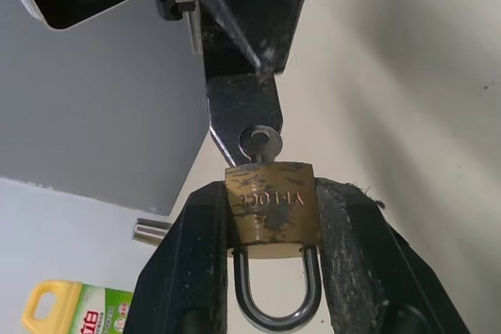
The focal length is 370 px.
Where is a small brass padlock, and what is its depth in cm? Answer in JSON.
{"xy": [272, 195], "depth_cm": 9.1}
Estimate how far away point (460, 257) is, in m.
0.145
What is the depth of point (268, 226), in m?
0.088
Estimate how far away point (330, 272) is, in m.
0.084
